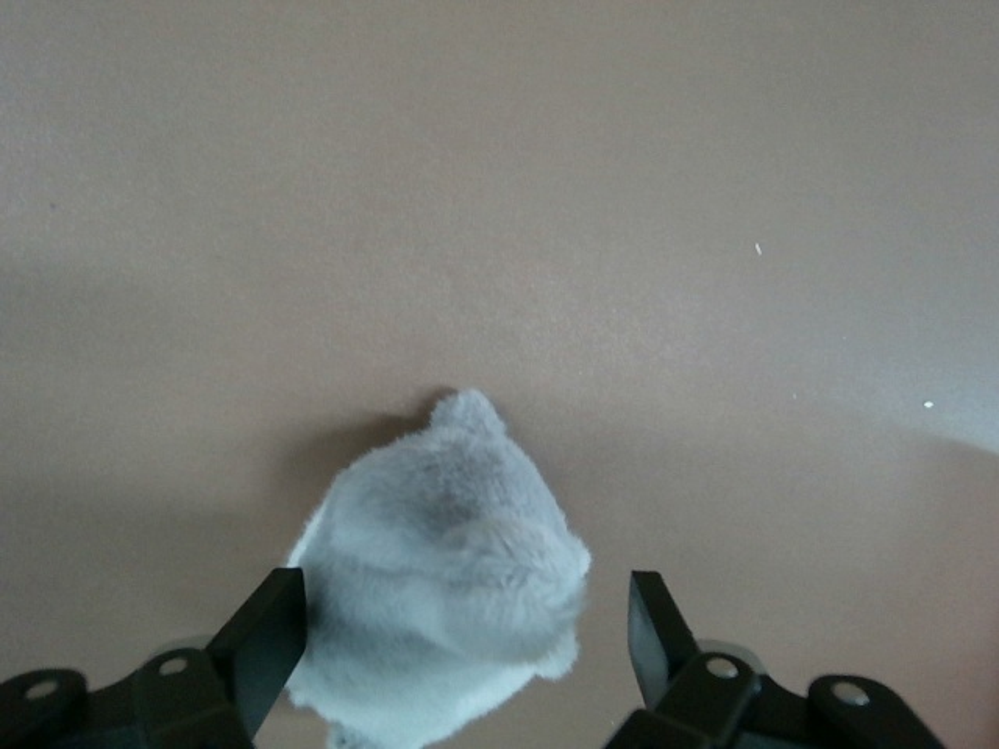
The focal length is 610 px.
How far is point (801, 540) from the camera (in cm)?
27.4
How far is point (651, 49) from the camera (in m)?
0.220
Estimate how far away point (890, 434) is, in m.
0.286
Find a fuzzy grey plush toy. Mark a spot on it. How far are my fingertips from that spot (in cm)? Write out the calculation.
Where the fingertips would meet: pixel (466, 609), depth ≈ 16.4 cm
Fuzzy grey plush toy: pixel (442, 560), depth ≈ 13.8 cm
Forward = object depth − fingertip depth = 13.8 − 16.4 = -2.6 cm
Right of the fingertips ≈ -0.4 cm
Down from the fingertips ≈ -2.1 cm
Straight-line distance = √(forward² + right² + down²) = √((-2.6)² + (-0.4)² + (-2.1)²) = 3.4 cm
